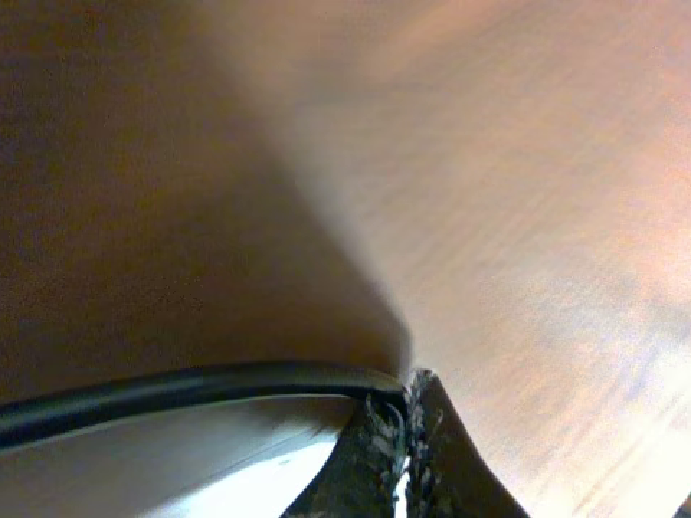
Which of pixel (231, 177) and pixel (651, 373) is at the front, depth-wise?
pixel (231, 177)
